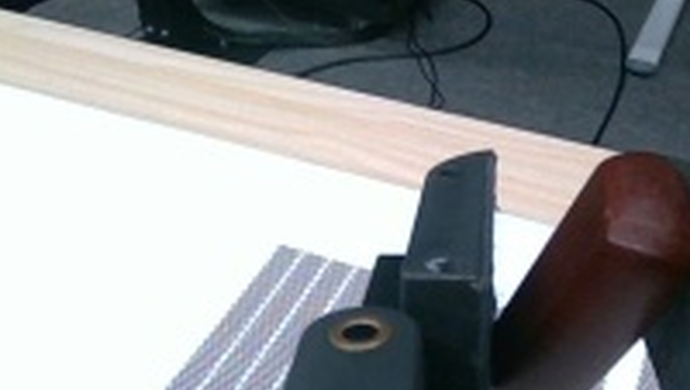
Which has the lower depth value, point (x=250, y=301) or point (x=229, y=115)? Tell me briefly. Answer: Looks like point (x=250, y=301).
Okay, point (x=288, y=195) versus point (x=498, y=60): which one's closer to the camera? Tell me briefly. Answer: Point (x=288, y=195) is nearer the lens.
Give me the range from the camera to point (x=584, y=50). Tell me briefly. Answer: Maybe 1690 millimetres.
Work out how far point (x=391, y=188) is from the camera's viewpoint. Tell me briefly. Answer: That's 364 millimetres.
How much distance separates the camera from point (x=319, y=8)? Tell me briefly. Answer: I'd estimate 1684 millimetres.
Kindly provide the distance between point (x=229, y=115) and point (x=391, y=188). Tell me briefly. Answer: It comes to 135 millimetres.
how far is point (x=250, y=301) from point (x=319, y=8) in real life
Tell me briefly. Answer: Best guess: 1434 millimetres.
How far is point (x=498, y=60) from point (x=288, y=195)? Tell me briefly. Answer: The distance is about 1408 millimetres.
